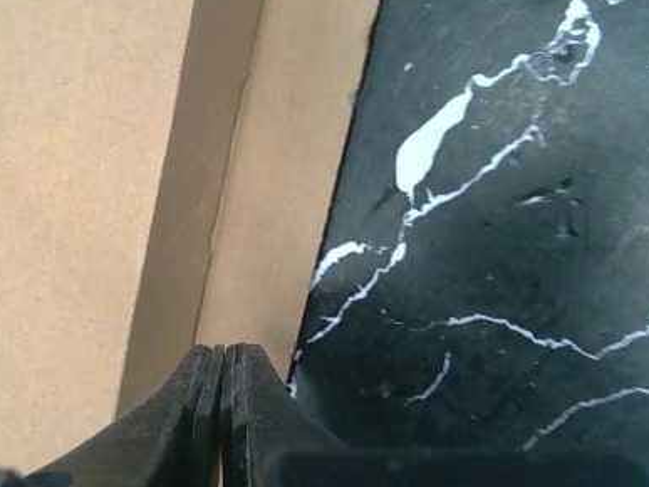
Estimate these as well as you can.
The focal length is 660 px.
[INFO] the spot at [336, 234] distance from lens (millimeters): 167
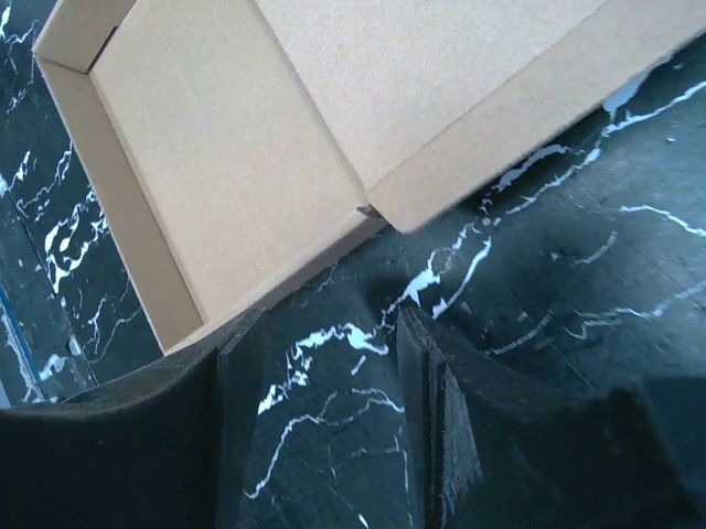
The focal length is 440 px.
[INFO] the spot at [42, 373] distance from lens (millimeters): 338
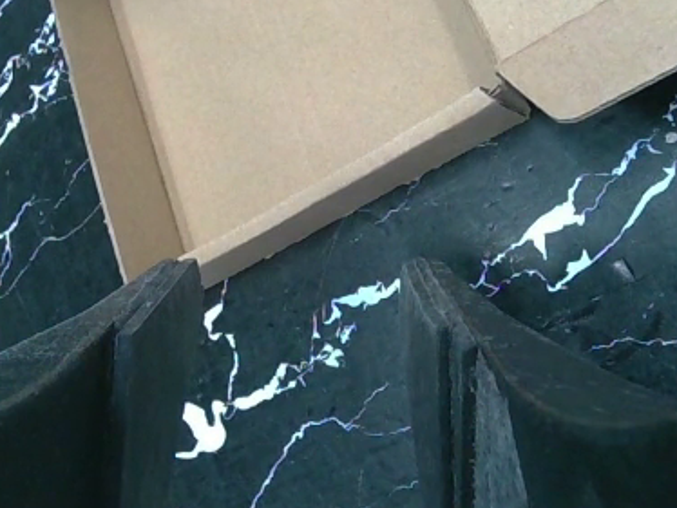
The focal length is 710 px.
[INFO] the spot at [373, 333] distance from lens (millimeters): 216
